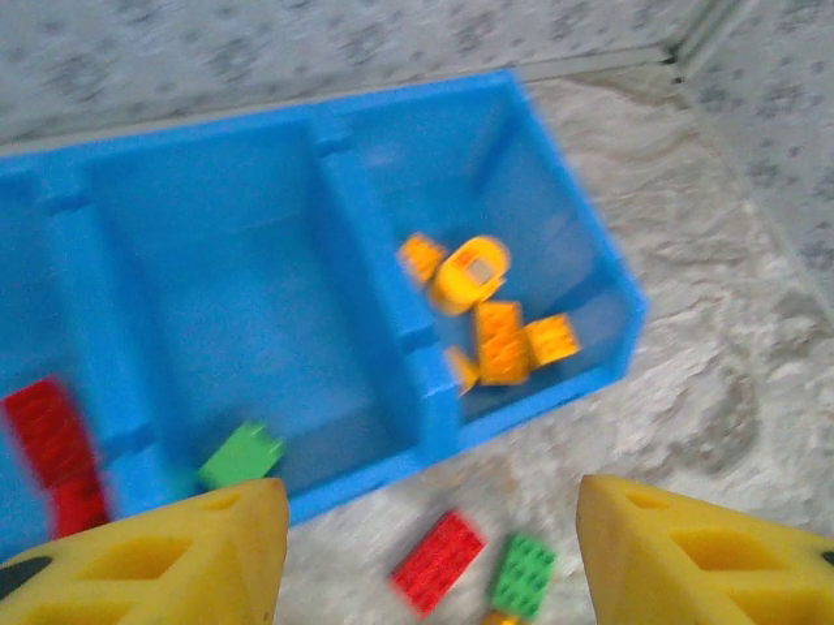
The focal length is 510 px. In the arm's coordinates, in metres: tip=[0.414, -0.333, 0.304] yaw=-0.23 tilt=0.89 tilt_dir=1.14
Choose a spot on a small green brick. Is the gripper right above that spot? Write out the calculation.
Small green brick: at (523, 582)
Where the gripper would land: (332, 530)
Offset right in the image ≈ 0.127 m
Offset up in the image ≈ -0.032 m
Image right, in the arm's axes = (cos(yaw), sin(yaw)) = (cos(-0.23), sin(-0.23)) = (0.974, -0.228)
Image up, in the arm's axes = (-sin(yaw), cos(yaw)) = (0.228, 0.974)
Move = offset right * image right + offset up * image up = 0.127 * (0.974, -0.228) + (-0.032) * (0.228, 0.974) = (0.116, -0.060) m
Goal = tip + move = (0.414, -0.333) + (0.116, -0.060) = (0.530, -0.393) m
Distance to move = sqrt(0.116^2 + (-0.060)^2) = 0.131 m
Lined up (within 0.02 m)? 0.131 >= 0.02, so no
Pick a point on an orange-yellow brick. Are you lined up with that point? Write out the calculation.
Orange-yellow brick: at (421, 254)
Where the gripper would land: (332, 530)
Offset right in the image ≈ 0.053 m
Offset up in the image ≈ 0.203 m
Image right, in the arm's axes = (cos(yaw), sin(yaw)) = (cos(-0.23), sin(-0.23)) = (0.974, -0.228)
Image up, in the arm's axes = (-sin(yaw), cos(yaw)) = (0.228, 0.974)
Move = offset right * image right + offset up * image up = 0.053 * (0.974, -0.228) + 0.203 * (0.228, 0.974) = (0.098, 0.186) m
Goal = tip + move = (0.414, -0.333) + (0.098, 0.186) = (0.512, -0.147) m
Distance to move = sqrt(0.098^2 + 0.186^2) = 0.210 m
Lined up (within 0.02 m)? 0.210 >= 0.02, so no
